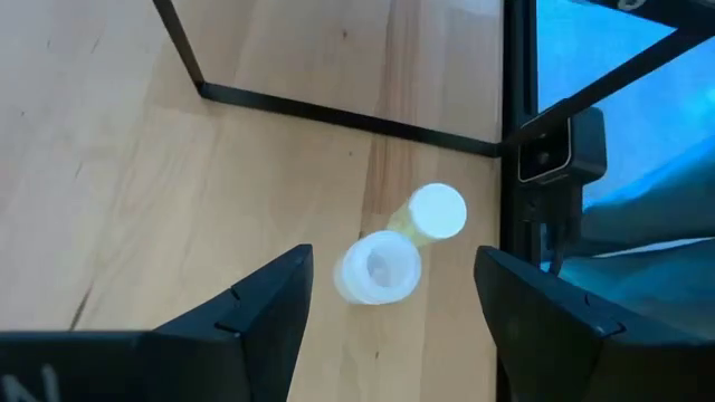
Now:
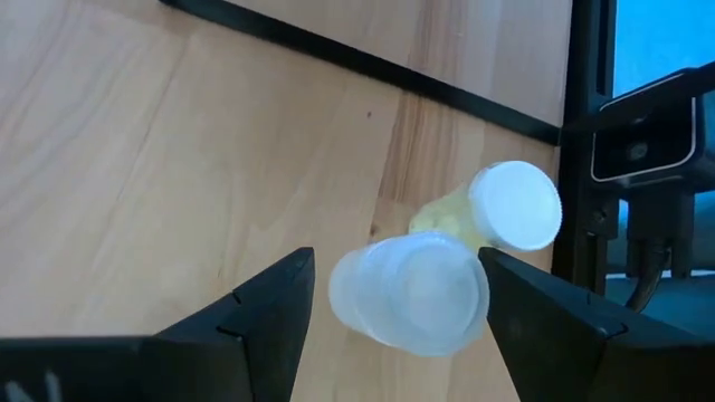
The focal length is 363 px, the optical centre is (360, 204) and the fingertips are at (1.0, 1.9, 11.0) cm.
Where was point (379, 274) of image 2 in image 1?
[354, 261]
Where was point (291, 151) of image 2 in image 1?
[298, 187]
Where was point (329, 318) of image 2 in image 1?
[334, 299]
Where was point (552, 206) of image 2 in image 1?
[459, 209]
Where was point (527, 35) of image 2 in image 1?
[466, 77]
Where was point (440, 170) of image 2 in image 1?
[406, 187]
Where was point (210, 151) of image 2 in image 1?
[245, 194]
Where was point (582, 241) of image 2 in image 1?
[521, 226]
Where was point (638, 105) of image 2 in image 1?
[541, 125]
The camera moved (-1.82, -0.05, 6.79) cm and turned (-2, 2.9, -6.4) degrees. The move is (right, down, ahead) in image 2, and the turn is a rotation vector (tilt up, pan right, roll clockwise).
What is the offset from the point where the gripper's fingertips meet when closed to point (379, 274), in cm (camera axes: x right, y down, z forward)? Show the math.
Same point in image 1: (354, 261)
Lens distortion: small
Corrected for the turn = (354, 261) rotated by (2, -2.9, 6.4) degrees = (330, 246)
Parallax in x = 330 - 379 = -49 px
Pixels from centre = 330 - 360 = -30 px
Depth = (focal length · move right - pixels from centre · move ahead) / parallax = (363 · (-1.82) - (-30) · 6.79) / (-49) = (-660.66 - (-203.7)) / (-49) = -456.96 / (-49) = 9.3 cm
Right of the camera = (x - centre x) · depth / focal length = (379 - 360) · 9.3 / 363 = 0.5 cm
Down from the camera = (y - centre y) · depth / focal length = (274 - 204) · 9.3 / 363 = 1.8 cm
Offset = (right, down, depth) - fingertips = (0.5, 1.8, 9.3) - (1.0, 1.9, 11.0) = (-0.5, -0.1, -1.7) cm
If I closed now, would that point be between the fingertips? yes
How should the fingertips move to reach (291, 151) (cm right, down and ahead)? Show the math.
Same point in image 1: (298, 187)
Lens distortion: small
Corrected for the turn = (298, 187) rotated by (2, -2.9, 6.4) degrees = (282, 166)
Parallax in y = 166 - 151 = 15 px
Pixels from centre = 166 - 204 = -38 px
Depth = (focal length · move down - pixels from centre · move ahead) / parallax = (363 · (-0.05) - (-38) · 6.79) / 15 = (-18.15 - (-258.02)) / 15 = 239.87 / 15 = 16.0 cm
Right of the camera = (x - centre x) · depth / focal length = (291 - 360) · 16.0 / 363 = -3.0 cm
Down from the camera = (y - centre y) · depth / focal length = (151 - 204) · 16.0 / 363 = -2.3 cm
Offset = (right, down, depth) - fingertips = (-3.0, -2.3, 16.0) - (1.0, 1.9, 11.0) = (-4.0, -4.2, 5.0) cm
If I closed now, would that point be between the fingertips? no
